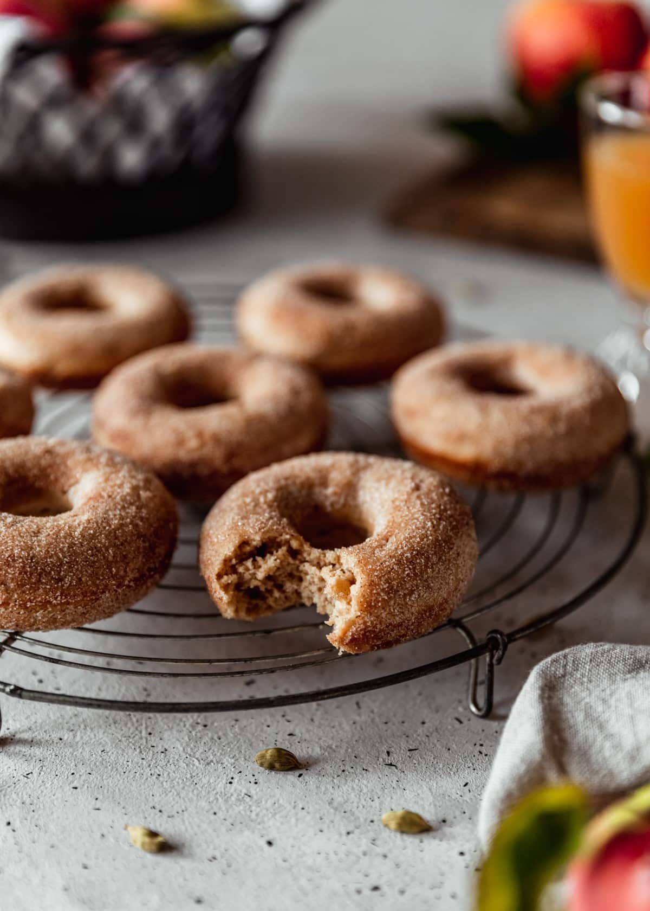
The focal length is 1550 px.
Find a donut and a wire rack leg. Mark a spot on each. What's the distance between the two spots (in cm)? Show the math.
Donut: pixel (342, 546), depth ≈ 48.8 cm
Wire rack leg: pixel (491, 662), depth ≈ 44.8 cm
Offset across the image ≈ 5.3 cm
Depth offset = 48.8 - 44.8 = 4.0 cm
Straight-line distance = √(offset across the image² + depth offset²) = √(5.3² + 4.0²) = 6.6 cm
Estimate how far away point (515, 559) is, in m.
0.529
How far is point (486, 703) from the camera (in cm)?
45.5
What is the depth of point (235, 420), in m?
0.512
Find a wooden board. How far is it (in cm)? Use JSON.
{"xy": [504, 207], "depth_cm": 76.0}
